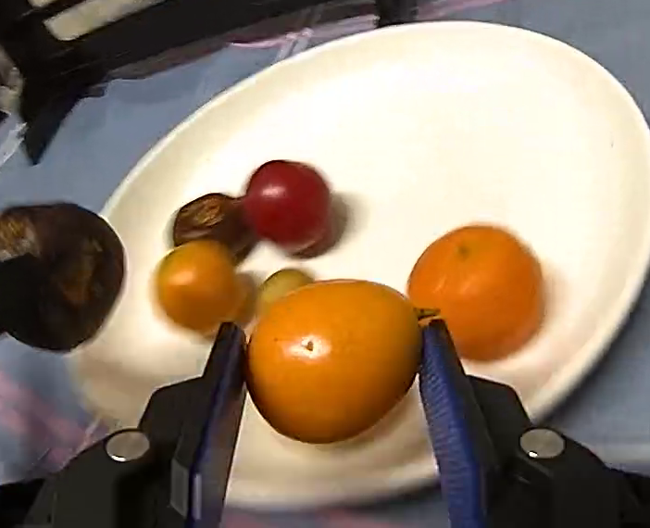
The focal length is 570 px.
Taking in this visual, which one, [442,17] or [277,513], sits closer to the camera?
[277,513]

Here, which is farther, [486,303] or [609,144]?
[609,144]

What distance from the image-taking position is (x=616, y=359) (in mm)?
165

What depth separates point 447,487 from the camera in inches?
3.39

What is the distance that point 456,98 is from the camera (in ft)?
0.87

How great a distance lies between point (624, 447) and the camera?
0.15 m

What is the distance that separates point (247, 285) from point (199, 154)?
0.359 ft

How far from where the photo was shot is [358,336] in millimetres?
109

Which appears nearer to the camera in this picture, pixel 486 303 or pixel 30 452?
pixel 486 303

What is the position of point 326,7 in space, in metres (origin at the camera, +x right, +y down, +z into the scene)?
(0.000, -0.200, 0.415)

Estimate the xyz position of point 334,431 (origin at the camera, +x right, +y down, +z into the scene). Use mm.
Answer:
(2, 34, 111)

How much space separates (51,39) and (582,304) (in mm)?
517

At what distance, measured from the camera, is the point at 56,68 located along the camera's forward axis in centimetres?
47.2

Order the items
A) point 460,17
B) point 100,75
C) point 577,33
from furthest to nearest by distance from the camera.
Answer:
1. point 100,75
2. point 460,17
3. point 577,33

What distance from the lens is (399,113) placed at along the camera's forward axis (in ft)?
0.91

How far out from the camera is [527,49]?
241mm

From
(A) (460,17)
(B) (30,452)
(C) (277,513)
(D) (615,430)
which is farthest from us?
(A) (460,17)

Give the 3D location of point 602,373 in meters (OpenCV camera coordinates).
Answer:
(0.088, 0.037, 0.165)

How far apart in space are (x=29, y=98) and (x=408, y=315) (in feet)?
1.55

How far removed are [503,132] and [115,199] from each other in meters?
0.20

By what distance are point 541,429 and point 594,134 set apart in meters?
0.16

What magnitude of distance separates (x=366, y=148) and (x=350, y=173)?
0.02 meters

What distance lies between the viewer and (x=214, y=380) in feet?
0.33
